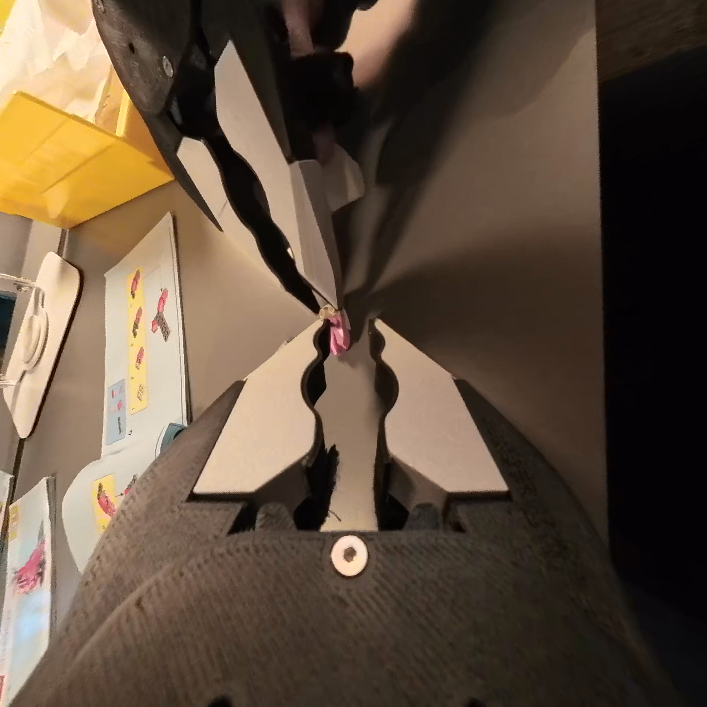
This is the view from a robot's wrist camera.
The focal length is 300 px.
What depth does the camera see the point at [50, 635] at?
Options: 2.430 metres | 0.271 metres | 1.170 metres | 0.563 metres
0.271 metres
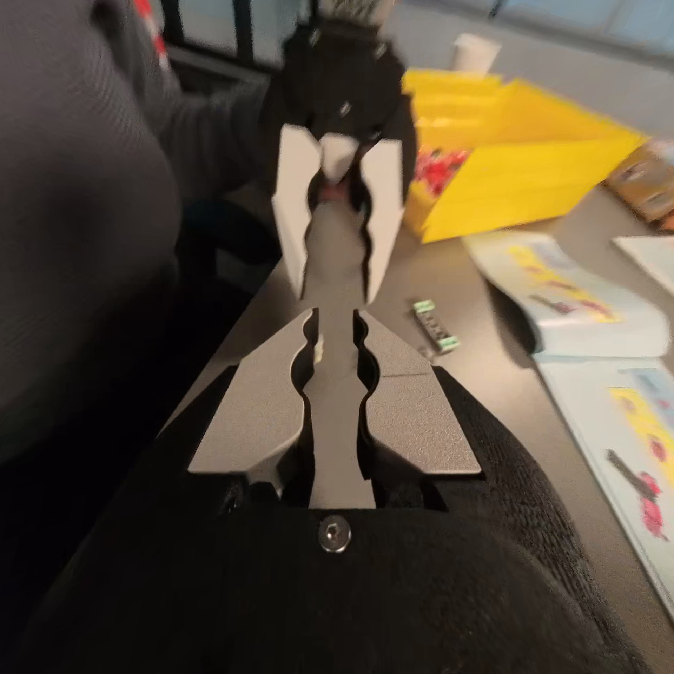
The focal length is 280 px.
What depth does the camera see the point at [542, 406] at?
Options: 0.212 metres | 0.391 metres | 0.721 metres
0.212 metres
